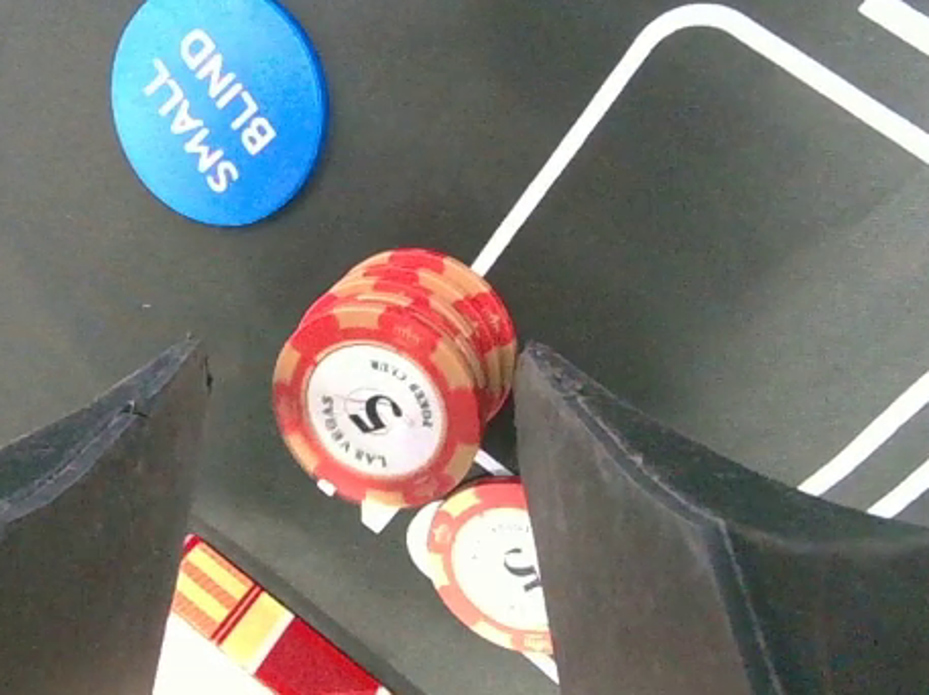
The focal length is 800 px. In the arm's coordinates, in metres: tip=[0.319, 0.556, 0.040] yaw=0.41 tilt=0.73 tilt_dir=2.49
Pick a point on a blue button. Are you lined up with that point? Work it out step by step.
Blue button: at (218, 84)
Going straight down, the gripper lands at: (359, 361)
Error right in the image ~ -0.034 m
Error up in the image ~ 0.051 m
Image right, in the arm's axes = (cos(yaw), sin(yaw)) = (cos(0.41), sin(0.41)) = (0.917, 0.399)
Image up, in the arm's axes = (-sin(yaw), cos(yaw)) = (-0.399, 0.917)
Move = error right * image right + error up * image up = -0.034 * (0.917, 0.399) + 0.051 * (-0.399, 0.917) = (-0.052, 0.033) m
Target = tip + move = (0.319, 0.556) + (-0.052, 0.033) = (0.267, 0.589) m
Length of the move = sqrt((-0.052)**2 + 0.033**2) = 0.062 m
Lined up (within 0.02 m)? 0.062 >= 0.02, so no
